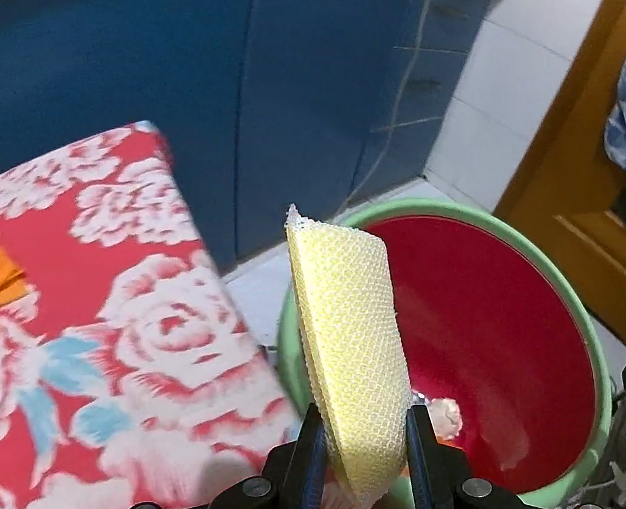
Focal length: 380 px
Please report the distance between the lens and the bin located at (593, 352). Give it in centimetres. 22.5 cm
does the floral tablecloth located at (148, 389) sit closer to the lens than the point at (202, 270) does Yes
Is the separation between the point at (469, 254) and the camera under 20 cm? No
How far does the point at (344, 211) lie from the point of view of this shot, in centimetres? 111.1 cm
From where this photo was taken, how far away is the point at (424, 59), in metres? 0.872 m
